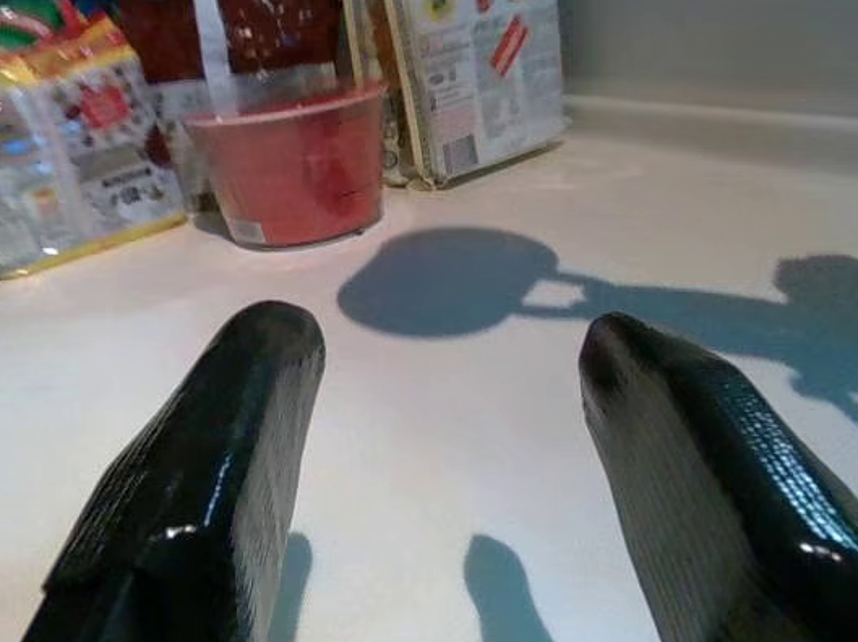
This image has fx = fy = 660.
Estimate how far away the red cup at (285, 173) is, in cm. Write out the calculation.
Real size ≈ 10.8 cm
Endpoints: (213, 187), (380, 155)
Apparent size = √((380 - 213)² + (187 - 155)²) = 170 px
Depth = focal length · real size / apparent size = 660 · 10.8 / 170 = 41.9 cm
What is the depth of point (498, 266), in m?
0.339
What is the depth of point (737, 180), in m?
0.402
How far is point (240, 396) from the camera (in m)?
0.073
